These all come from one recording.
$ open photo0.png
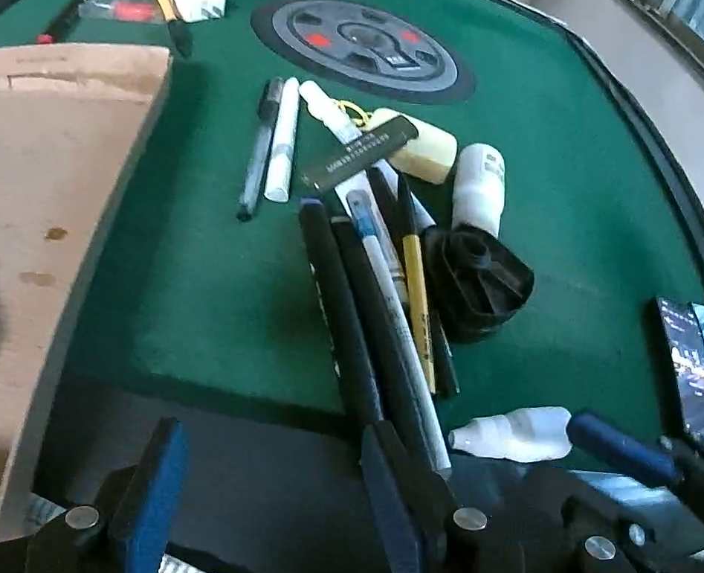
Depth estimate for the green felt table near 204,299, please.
Looks like 20.6 cm.
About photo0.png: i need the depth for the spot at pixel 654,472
Maybe 14.9 cm.
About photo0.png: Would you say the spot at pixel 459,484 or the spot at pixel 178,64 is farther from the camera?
The spot at pixel 178,64 is further away.
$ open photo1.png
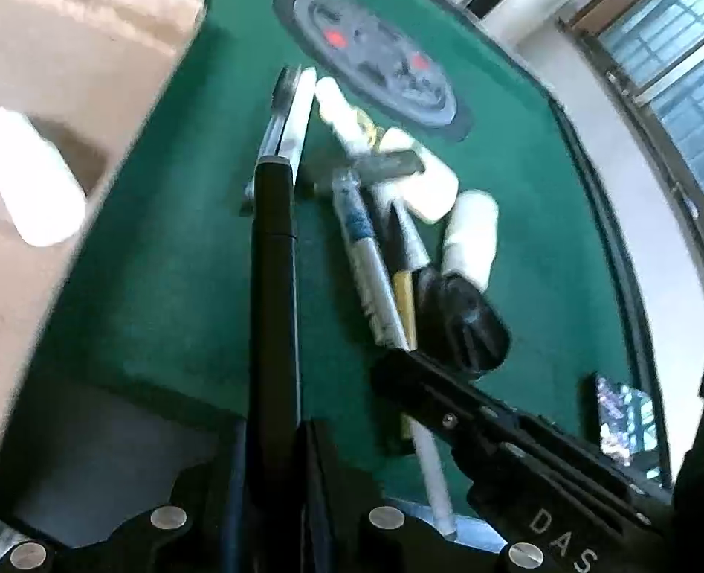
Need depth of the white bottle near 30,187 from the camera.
Maybe 12.2 cm.
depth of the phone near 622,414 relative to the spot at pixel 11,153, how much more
The phone near 622,414 is farther by 23.5 cm.
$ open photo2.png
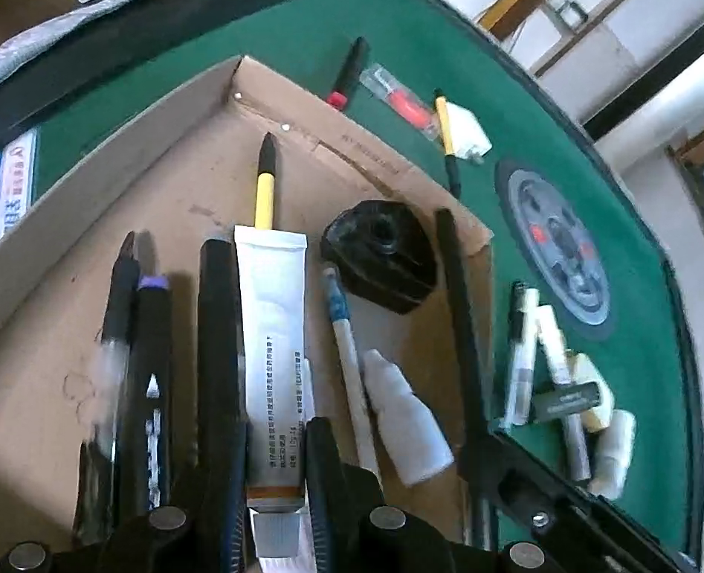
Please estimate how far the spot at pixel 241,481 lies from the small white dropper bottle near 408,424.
That's roughly 12.1 cm.
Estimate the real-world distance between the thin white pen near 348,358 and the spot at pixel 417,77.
approx 36.8 cm
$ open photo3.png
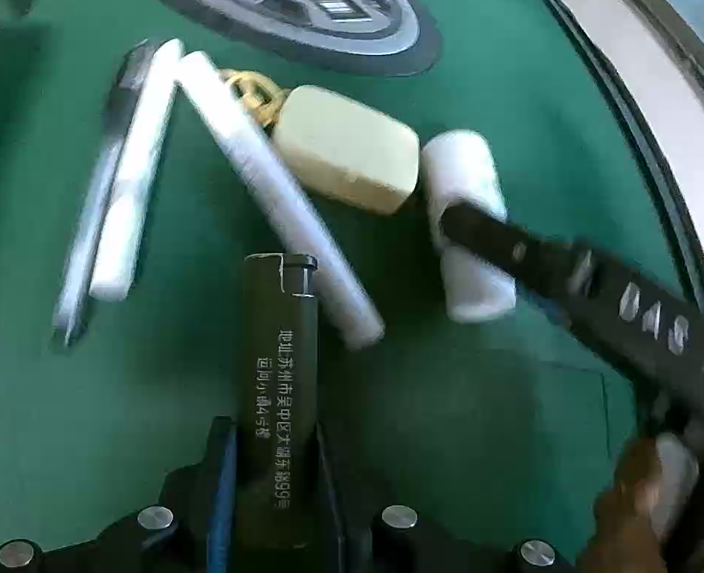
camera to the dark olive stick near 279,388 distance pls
The camera is 11.2 cm from the dark olive stick near 279,388.
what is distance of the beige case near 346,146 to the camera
Maybe 18.1 cm.
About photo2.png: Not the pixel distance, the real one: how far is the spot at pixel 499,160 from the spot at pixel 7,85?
That's roughly 45.3 cm.
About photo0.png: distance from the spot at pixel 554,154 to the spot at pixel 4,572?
Roughly 46.8 cm in a straight line.
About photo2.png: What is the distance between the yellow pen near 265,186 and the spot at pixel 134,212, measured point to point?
It's about 7.1 cm.
